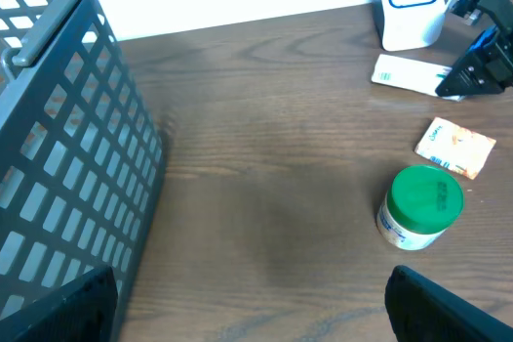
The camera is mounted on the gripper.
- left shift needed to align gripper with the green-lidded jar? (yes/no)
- No
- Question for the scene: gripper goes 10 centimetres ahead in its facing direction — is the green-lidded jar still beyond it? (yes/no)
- Yes
